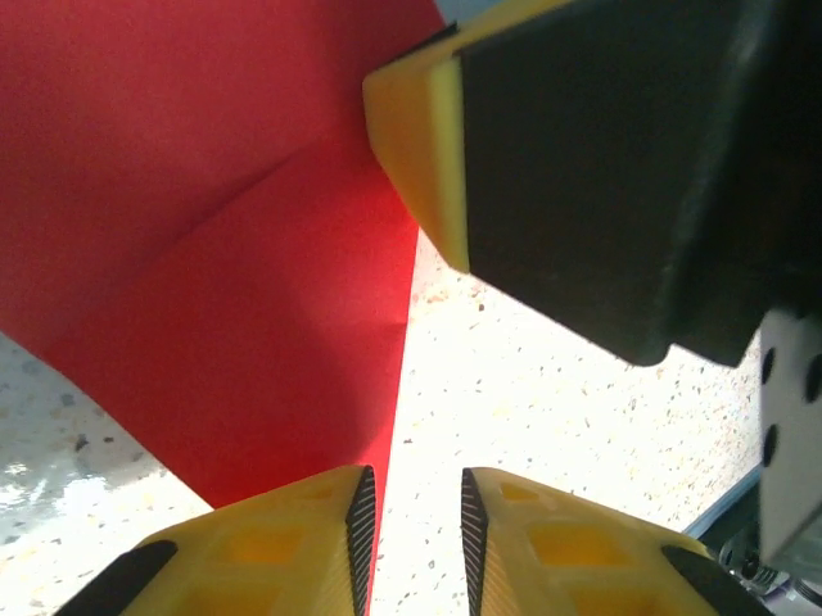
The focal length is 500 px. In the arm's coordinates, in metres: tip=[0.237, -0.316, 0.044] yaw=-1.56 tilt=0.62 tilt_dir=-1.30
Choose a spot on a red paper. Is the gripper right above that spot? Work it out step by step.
Red paper: pixel (207, 234)
Going straight down, the gripper lands at: (341, 415)
Error right in the image ≈ -0.025 m
Error up in the image ≈ 0.045 m
Image right, in the arm's axes = (cos(yaw), sin(yaw)) = (cos(-1.56), sin(-1.56)) = (0.011, -1.000)
Image up, in the arm's axes = (-sin(yaw), cos(yaw)) = (1.000, 0.011)
Move = error right × image right + error up × image up = -0.025 × (0.011, -1.000) + 0.045 × (1.000, 0.011) = (0.045, 0.025) m
Target = tip + move = (0.237, -0.316) + (0.045, 0.025) = (0.282, -0.291) m
Distance to move = √(0.045² + 0.025²) = 0.051 m
Lined up (within 0.02 m)? 0.051 ≥ 0.02, so no
